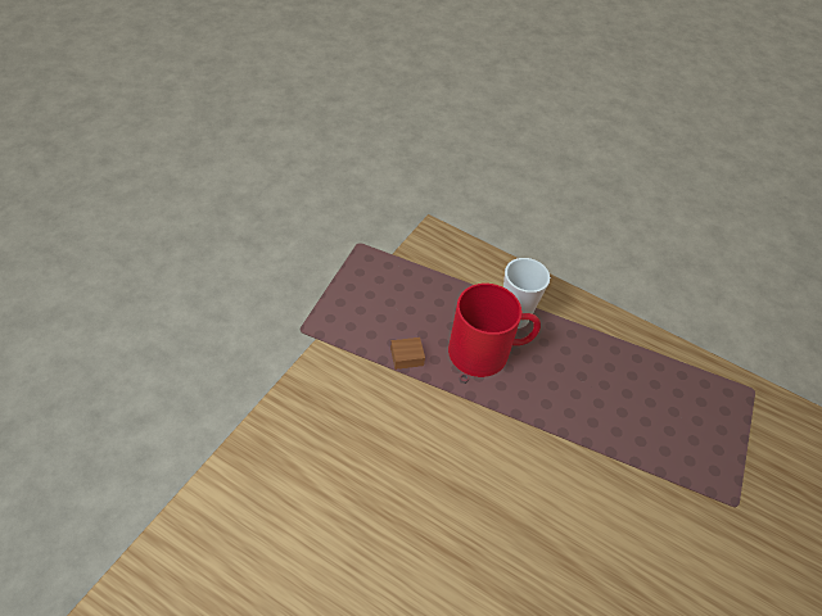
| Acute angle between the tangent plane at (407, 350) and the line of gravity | 90 deg |
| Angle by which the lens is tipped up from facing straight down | 38 deg |
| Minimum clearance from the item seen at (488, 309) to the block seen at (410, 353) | 4.1 cm |
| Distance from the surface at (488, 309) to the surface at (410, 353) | 13.4 cm |
